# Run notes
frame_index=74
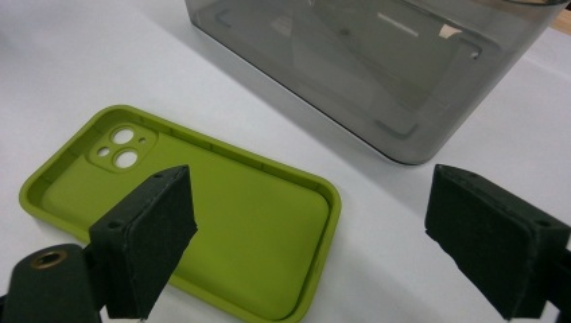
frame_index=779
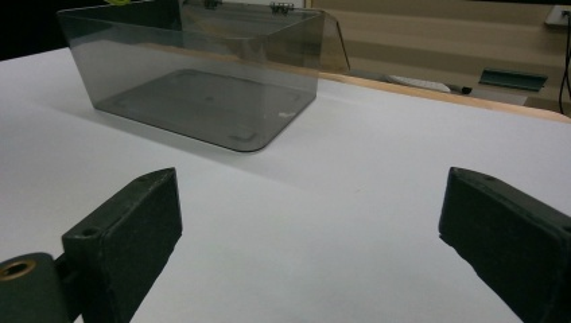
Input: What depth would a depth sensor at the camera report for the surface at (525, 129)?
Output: Approximately 30.9 centimeters
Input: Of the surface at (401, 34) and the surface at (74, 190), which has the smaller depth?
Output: The surface at (74, 190)
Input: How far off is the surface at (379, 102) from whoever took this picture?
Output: Approximately 36.1 centimeters
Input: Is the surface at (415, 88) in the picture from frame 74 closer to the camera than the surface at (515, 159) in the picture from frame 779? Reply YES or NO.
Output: YES
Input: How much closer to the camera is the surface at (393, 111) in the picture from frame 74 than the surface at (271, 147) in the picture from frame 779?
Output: 12.2 centimeters
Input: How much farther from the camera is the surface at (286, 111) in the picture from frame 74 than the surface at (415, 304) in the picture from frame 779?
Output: 4.5 centimeters
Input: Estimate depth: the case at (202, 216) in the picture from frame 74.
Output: Approximately 15.3 centimeters
